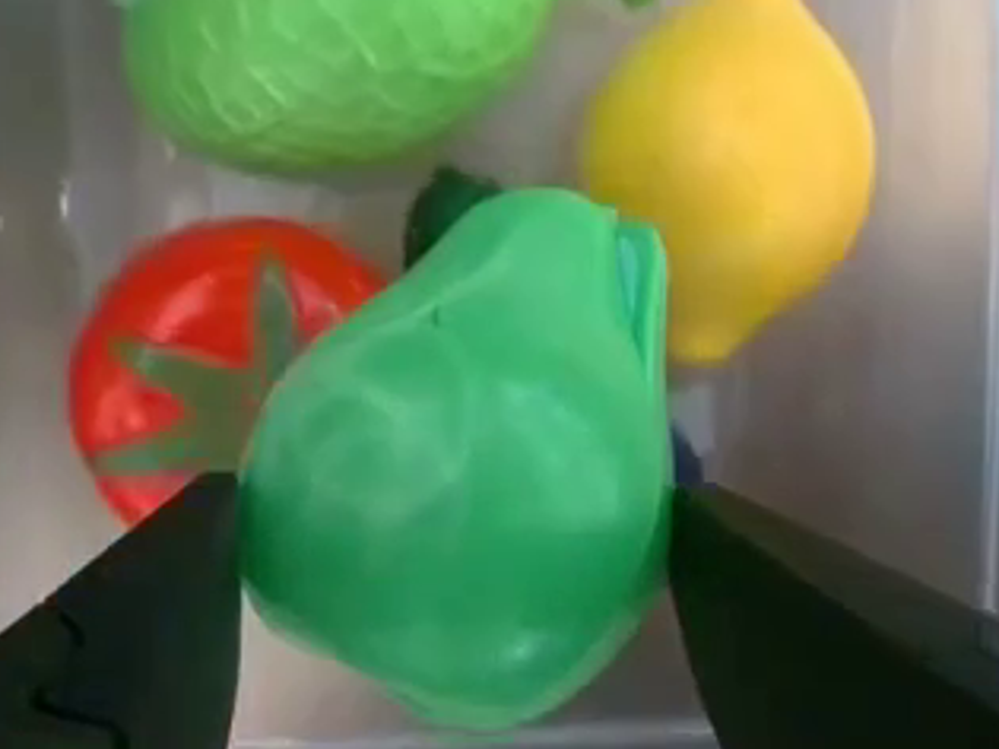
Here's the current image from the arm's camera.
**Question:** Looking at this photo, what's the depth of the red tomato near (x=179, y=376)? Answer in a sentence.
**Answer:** The camera is 15.1cm from the red tomato near (x=179, y=376).

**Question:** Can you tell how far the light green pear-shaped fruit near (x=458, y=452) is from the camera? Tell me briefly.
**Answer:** 10.0cm from the camera.

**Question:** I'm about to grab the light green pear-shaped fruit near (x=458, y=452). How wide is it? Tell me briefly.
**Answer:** Approximately 4.4cm.

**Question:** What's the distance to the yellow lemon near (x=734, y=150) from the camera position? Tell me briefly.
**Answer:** Estimated at 14.2cm.

